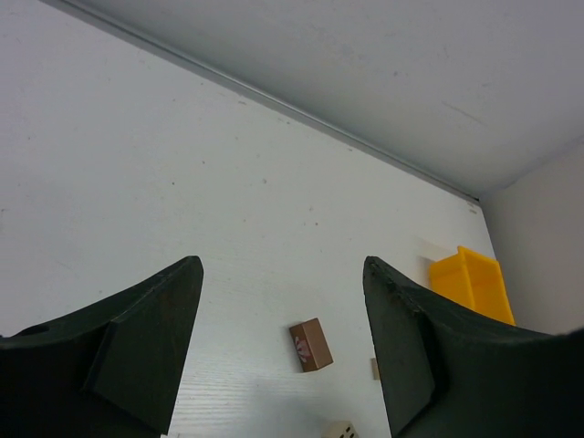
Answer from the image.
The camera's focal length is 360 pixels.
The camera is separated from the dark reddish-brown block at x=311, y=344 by 0.426 m.
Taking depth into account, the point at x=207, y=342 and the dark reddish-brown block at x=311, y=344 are 0.122 m apart.
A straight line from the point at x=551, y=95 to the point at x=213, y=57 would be 0.610 m long.
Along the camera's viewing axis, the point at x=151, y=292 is 0.102 m out.
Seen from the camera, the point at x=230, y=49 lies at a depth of 0.561 m.
